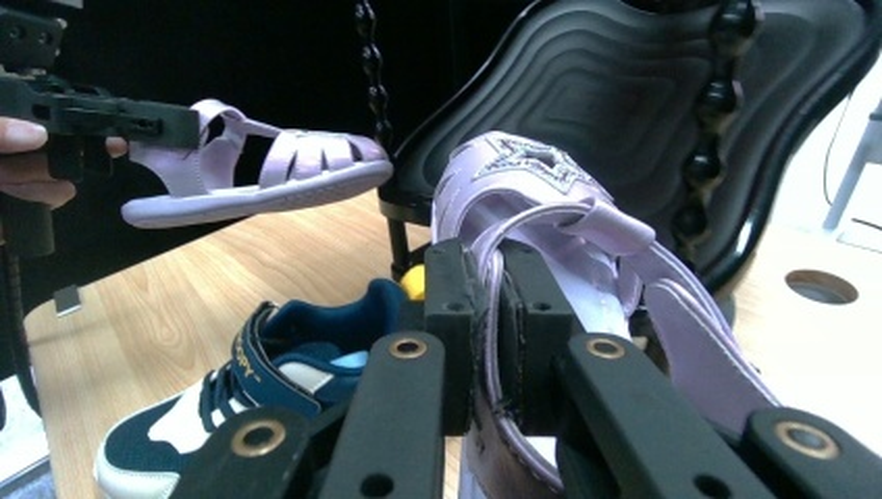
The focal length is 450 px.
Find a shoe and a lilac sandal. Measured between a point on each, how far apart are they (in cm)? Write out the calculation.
Shoe: pixel (323, 167), depth ≈ 28.5 cm
Lilac sandal: pixel (516, 192), depth ≈ 12.5 cm
Difference across the image ≈ 10.1 cm
Depth difference = 28.5 − 12.5 = 16.0 cm
Distance = √(difference across the image² + depth difference²) = √(10.1² + 16.0²) = 18.9 cm
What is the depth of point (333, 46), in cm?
124.2
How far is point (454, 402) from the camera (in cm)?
7.8
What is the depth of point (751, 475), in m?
0.047
